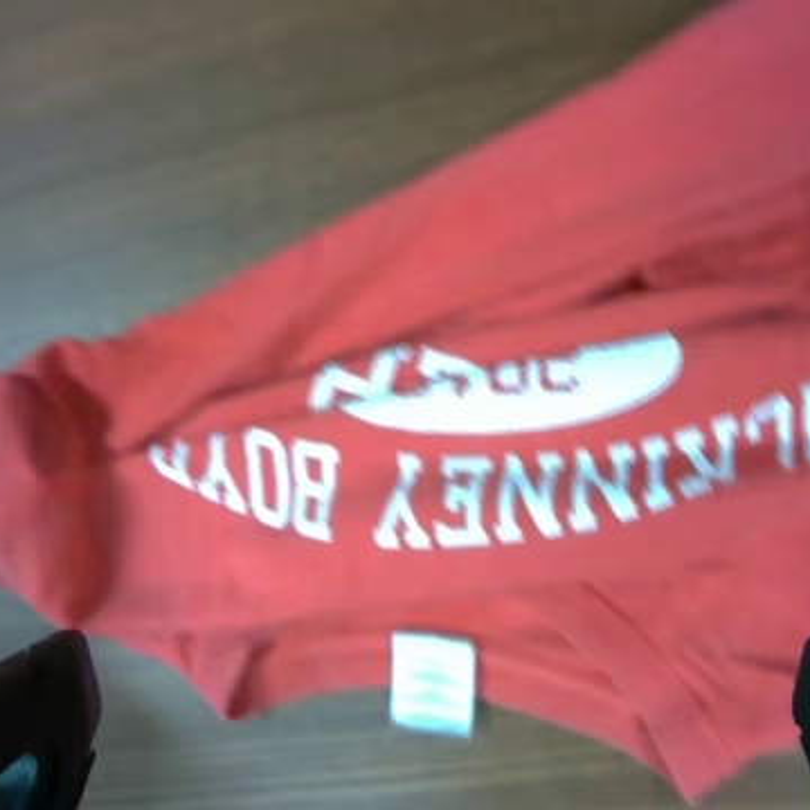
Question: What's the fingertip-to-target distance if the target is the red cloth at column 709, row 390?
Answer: Approximately 20.7 centimeters.

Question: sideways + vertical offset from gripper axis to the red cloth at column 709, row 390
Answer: 9.3 centimeters right, 3.9 centimeters down.

